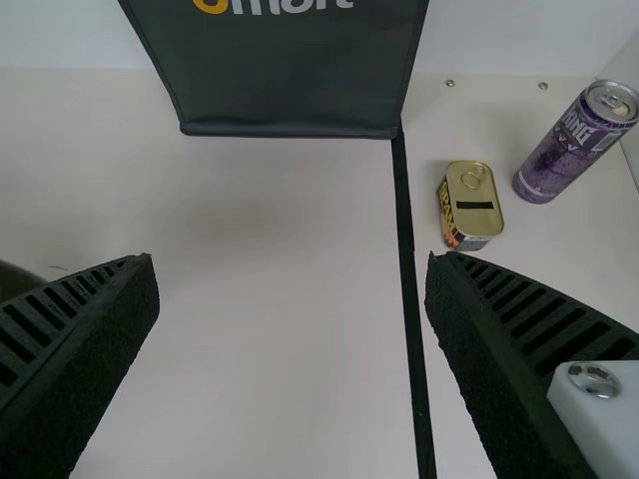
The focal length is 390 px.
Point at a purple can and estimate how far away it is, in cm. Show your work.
Position in the image: (604, 112)
Endpoints: (557, 123), (595, 161)
Size in pixels = √((595 − 557)² + (161 − 123)²) = 54 px
Actual size ≈ 5.6 cm
Distance from the camera = focal length × actual size / size in pixels = 390 × 5.6 / 54 = 40.4 cm
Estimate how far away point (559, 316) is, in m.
0.080
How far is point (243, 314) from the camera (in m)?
0.435
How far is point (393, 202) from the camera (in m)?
0.499
